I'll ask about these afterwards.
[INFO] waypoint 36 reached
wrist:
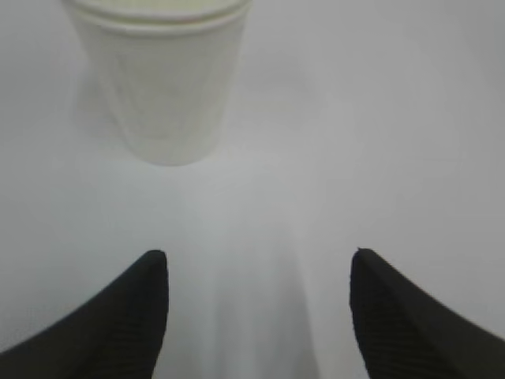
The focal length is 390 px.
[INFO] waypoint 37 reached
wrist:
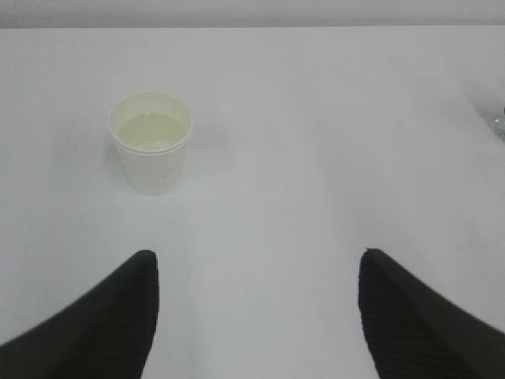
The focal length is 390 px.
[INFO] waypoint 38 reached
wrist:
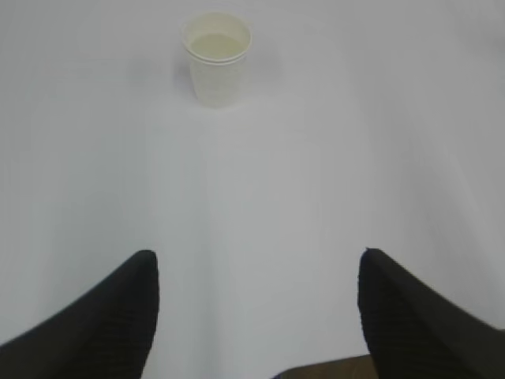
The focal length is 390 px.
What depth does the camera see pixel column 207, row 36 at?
433 mm

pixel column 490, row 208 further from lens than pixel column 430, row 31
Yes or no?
no

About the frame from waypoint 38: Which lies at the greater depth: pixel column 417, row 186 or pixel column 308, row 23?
pixel column 308, row 23

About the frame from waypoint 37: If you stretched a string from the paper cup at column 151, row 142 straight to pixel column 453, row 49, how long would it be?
523 mm

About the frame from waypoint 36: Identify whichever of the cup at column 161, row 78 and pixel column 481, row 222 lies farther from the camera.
pixel column 481, row 222

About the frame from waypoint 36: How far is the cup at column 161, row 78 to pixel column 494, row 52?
262 mm

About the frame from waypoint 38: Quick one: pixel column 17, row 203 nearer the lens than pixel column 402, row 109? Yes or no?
yes

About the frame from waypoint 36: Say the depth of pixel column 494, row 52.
289 mm

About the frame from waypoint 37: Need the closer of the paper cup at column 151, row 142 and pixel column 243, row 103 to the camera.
the paper cup at column 151, row 142

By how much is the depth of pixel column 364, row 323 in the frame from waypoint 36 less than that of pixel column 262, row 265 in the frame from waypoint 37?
265 mm

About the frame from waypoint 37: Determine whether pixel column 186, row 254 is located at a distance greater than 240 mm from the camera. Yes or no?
yes

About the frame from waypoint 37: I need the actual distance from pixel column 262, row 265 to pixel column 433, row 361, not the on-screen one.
299 mm

